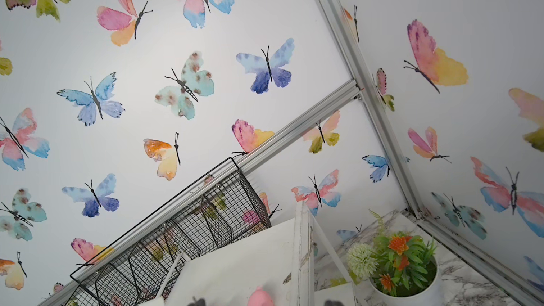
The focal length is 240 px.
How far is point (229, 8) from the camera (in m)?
0.527
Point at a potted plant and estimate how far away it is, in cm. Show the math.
Pixel: (398, 263)
Endpoints: (382, 298), (425, 242)
Span in the image = √((425 − 382)² + (298 − 242)²) = 71 px
Actual span ≈ 12.5 cm
Depth = focal length × actual span / span in the image = 240 × 12.5 / 71 = 42.3 cm
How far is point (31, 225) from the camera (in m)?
0.652
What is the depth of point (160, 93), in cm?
57.7
